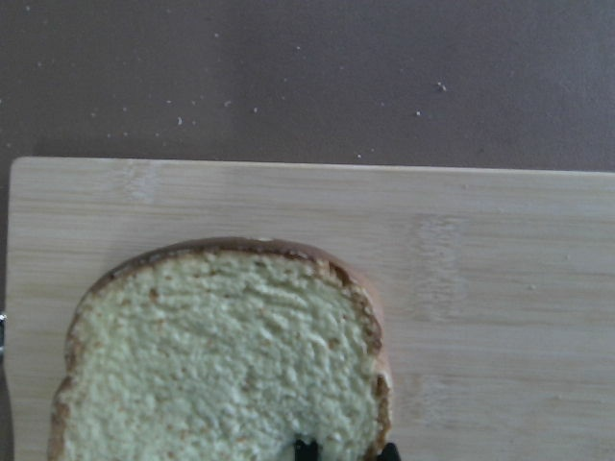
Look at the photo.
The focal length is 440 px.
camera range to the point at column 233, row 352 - 13.9cm
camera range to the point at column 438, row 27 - 17.5cm
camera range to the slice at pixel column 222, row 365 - 13.9cm
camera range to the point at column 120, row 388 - 14.0cm
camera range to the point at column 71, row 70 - 18.5cm
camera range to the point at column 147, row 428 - 14.0cm
